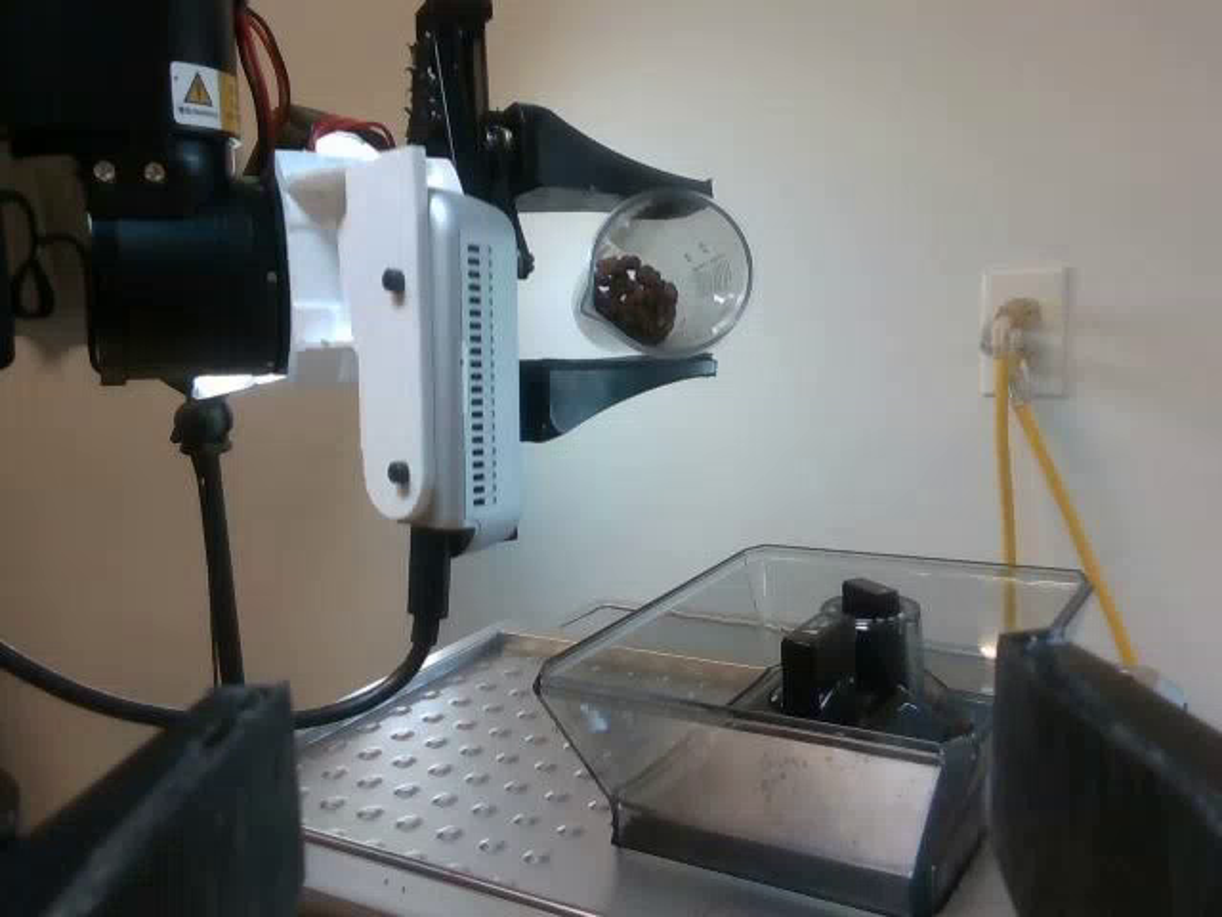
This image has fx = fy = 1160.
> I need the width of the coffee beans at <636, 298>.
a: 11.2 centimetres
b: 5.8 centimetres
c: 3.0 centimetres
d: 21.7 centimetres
c
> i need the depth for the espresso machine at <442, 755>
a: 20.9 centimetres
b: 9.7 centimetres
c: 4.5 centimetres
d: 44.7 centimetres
d
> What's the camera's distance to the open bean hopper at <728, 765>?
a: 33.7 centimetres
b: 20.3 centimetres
a
